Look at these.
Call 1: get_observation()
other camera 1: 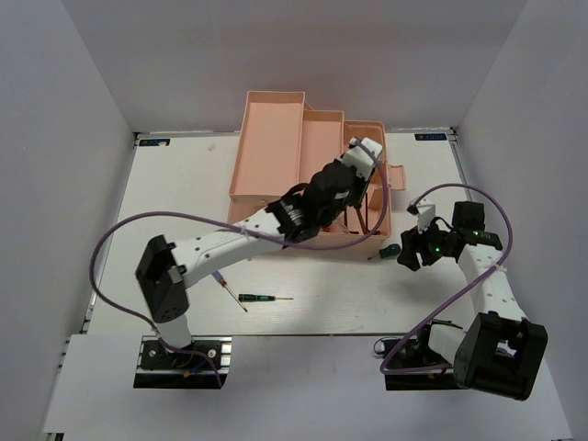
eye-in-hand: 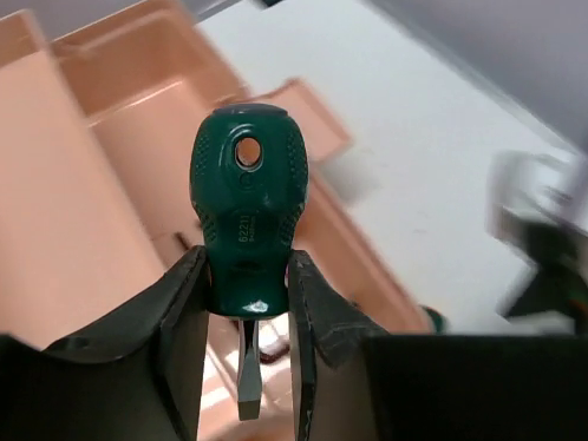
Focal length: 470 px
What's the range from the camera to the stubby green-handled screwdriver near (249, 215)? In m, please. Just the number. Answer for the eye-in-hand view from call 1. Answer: 0.127
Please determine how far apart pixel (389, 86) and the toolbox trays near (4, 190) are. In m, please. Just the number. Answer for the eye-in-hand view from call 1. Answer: 0.423
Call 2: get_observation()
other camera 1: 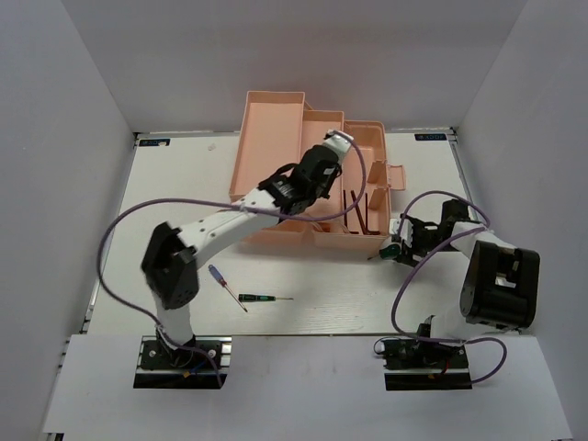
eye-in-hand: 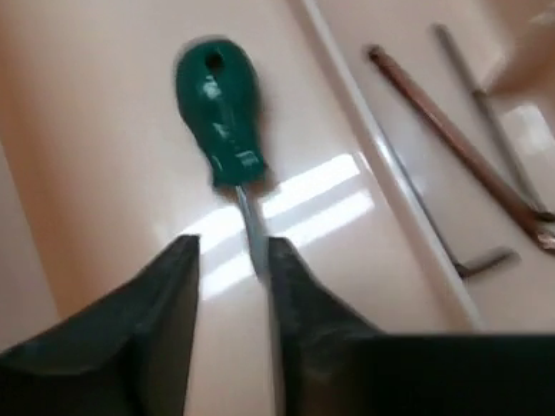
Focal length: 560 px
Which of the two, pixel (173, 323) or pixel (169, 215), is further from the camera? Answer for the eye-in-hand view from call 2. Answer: pixel (169, 215)
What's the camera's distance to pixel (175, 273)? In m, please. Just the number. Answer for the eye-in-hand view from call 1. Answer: 0.117
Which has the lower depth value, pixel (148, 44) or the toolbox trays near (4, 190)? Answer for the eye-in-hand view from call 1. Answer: toolbox trays near (4, 190)
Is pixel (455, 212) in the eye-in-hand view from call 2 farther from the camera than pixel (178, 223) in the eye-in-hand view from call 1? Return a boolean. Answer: false
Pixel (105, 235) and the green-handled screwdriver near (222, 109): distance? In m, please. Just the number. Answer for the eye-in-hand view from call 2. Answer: 0.075
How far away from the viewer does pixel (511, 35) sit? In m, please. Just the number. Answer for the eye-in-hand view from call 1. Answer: 0.541
